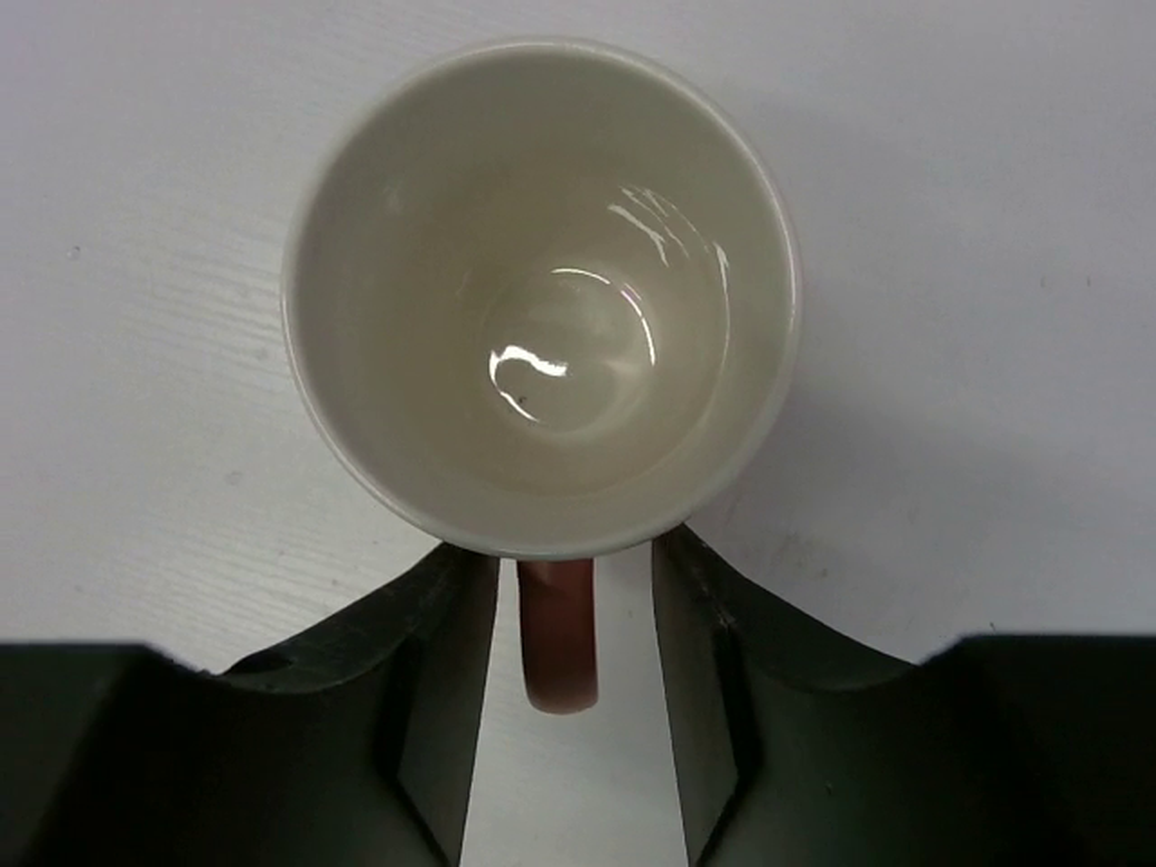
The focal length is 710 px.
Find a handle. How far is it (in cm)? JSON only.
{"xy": [569, 586], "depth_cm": 13.5}
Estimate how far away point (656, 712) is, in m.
0.215
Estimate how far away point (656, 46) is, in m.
0.212
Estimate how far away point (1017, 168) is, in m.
0.211
